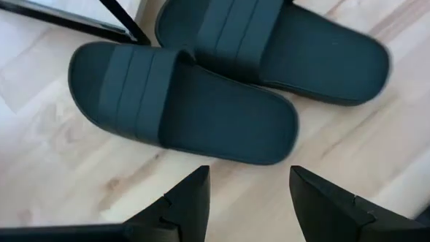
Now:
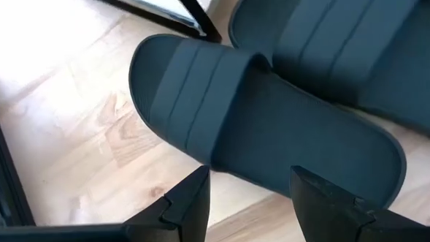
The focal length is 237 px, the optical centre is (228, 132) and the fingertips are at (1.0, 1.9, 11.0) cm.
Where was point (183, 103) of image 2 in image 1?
[127, 97]
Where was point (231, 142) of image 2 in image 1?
[174, 124]
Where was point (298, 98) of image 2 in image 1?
[219, 82]
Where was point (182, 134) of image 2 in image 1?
[130, 125]
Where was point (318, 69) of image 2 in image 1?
[228, 58]
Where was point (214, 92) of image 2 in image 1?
[152, 85]
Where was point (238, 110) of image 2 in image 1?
[175, 98]
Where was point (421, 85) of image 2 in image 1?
[299, 62]
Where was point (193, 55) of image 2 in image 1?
[129, 58]
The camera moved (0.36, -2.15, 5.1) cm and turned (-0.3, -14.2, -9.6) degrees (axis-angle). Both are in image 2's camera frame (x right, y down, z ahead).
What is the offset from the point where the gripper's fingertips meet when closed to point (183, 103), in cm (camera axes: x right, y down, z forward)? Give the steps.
Match in image 1: (127, 97)
Lens distortion: small
With the camera's turn undone = (127, 97) rotated by (0.3, 14.2, 9.6) degrees = (197, 88)
Shift in y = 88 − 103 = -15 px
Pixels from centre = 88 − 132 = -44 px
Depth = (focal length × move down − pixels from centre × move ahead) / shift = (237 × (-2.15) − (-44) × 5.1) / (-15) = (-509.55 − (-224.4)) / (-15) = -285.15 / (-15) = 19.0 cm
Right of the camera = (x − centre x) × depth / focal length = (183 − 228) × 19.0 / 237 = -3.6 cm
Down from the camera = (y − centre y) × depth / focal length = (103 − 132) × 19.0 / 237 = -2.3 cm
From the fingertips = (right, down, depth) − fingertips = (-3.6, -2.3, 19.0) − (1.0, 1.9, 11.0) = (-4.6, -4.2, 8.0) cm
If I closed now, would that point be between the fingertips? no
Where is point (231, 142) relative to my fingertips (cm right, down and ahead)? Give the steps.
Match in image 1: (174, 124)
Lens distortion: small
With the camera's turn undone = (174, 124) rotated by (0.3, 14.2, 9.6) degrees = (236, 119)
Shift in y = 119 − 142 = -23 px
Pixels from centre = 119 − 132 = -13 px
Depth = (focal length × move down − pixels from centre × move ahead) / shift = (237 × (-2.15) − (-13) × 5.1) / (-23) = (-509.55 − (-66.3)) / (-23) = -443.25 / (-23) = 19.3 cm
Right of the camera = (x − centre x) × depth / focal length = (231 − 228) × 19.3 / 237 = 0.2 cm
Down from the camera = (y − centre y) × depth / focal length = (142 − 132) × 19.3 / 237 = 0.8 cm
From the fingertips = (right, down, depth) − fingertips = (0.2, 0.8, 19.3) − (1.0, 1.9, 11.0) = (-0.8, -1.1, 8.3) cm
If I closed now, would that point be between the fingertips? no
